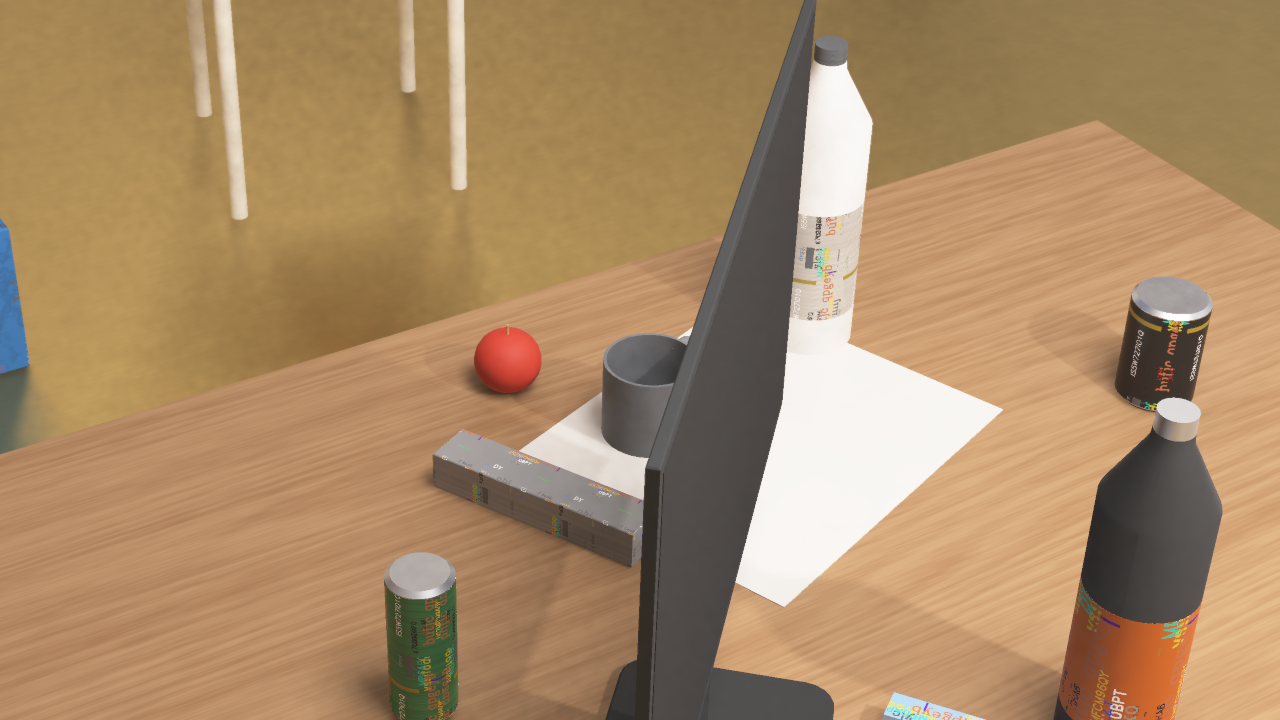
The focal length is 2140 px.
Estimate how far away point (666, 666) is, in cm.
122.2
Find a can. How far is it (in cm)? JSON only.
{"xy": [421, 637], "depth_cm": 158.6}
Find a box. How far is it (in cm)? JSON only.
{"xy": [541, 496], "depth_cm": 182.1}
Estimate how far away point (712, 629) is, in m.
1.452
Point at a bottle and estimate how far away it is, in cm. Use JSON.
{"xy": [1142, 577], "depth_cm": 150.9}
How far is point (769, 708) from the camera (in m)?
1.655
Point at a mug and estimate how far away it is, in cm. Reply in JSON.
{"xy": [632, 401], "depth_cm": 189.9}
